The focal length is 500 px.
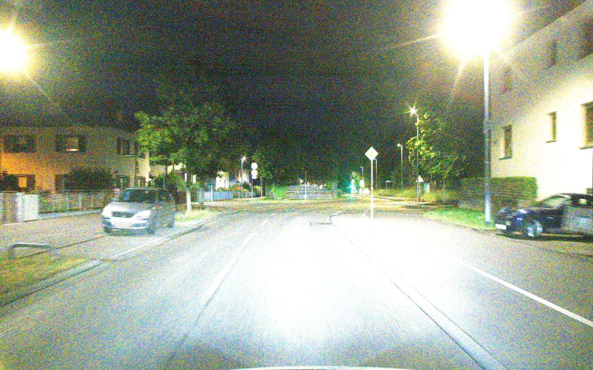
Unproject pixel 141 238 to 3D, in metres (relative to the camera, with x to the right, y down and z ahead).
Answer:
(-4.75, 1.59, 14.83)

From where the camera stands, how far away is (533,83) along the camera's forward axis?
20.7 meters

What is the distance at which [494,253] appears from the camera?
33.6 feet

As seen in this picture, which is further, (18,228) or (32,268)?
(18,228)

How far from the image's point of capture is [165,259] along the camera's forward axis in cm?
1029

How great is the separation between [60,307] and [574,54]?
18.0m

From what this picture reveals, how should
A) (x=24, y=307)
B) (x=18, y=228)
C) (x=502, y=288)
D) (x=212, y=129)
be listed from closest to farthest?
1. (x=24, y=307)
2. (x=502, y=288)
3. (x=18, y=228)
4. (x=212, y=129)

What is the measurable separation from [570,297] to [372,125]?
1562 centimetres

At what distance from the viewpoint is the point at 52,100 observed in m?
39.0

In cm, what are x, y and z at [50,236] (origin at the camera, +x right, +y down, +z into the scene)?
(-741, 154, 1474)

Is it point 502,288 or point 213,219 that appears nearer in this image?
point 502,288

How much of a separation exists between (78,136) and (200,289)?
35.2 meters

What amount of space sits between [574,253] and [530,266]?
187cm

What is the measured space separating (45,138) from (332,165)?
41093 millimetres

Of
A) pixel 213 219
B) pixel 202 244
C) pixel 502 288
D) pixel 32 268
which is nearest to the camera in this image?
pixel 502 288

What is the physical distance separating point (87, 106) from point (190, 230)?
2637 centimetres

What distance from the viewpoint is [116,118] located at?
139 feet

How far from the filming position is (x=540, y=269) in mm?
8449

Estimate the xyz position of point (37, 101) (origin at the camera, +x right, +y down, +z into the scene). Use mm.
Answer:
(-21087, -6163, 39810)

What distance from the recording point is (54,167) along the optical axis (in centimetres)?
3786

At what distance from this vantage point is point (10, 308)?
6.45 metres

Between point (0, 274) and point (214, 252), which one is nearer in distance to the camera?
point (0, 274)

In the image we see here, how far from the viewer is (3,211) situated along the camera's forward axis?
18377 millimetres
